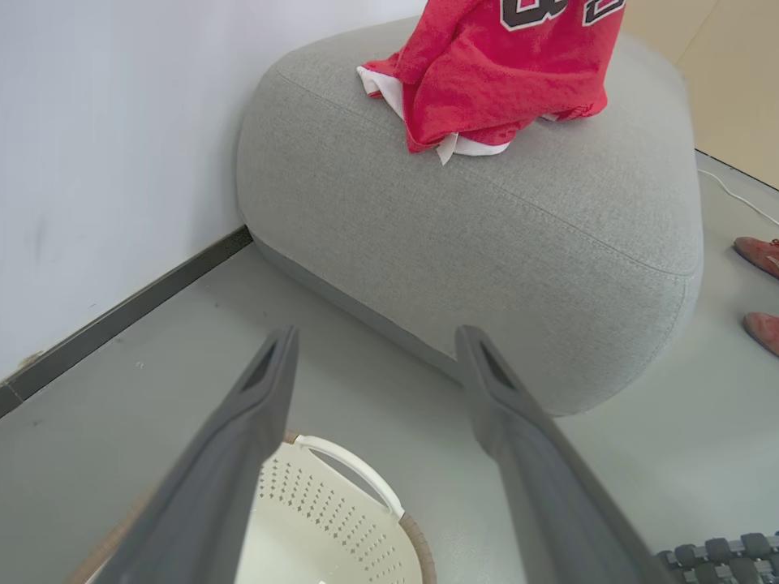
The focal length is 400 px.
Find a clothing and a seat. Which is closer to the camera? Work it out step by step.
Clothing: pixel (507, 82), depth ≈ 35.5 cm
Seat: pixel (475, 243), depth ≈ 40.4 cm
Compare the depths: 35.5 < 40.4
Answer: clothing
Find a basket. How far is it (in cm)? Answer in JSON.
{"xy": [322, 520], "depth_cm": 40.8}
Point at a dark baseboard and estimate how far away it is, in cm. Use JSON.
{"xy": [110, 324], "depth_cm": 52.8}
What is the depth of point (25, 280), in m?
0.397
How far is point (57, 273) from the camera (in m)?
0.425
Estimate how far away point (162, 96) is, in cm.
42.0
